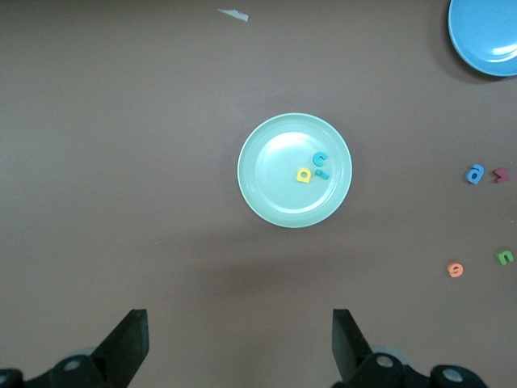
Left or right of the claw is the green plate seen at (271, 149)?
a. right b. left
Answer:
a.
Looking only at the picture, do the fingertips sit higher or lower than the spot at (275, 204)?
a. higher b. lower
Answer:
b.
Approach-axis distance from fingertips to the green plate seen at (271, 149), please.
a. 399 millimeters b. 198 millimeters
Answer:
a.
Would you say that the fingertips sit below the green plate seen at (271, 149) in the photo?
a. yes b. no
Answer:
a.
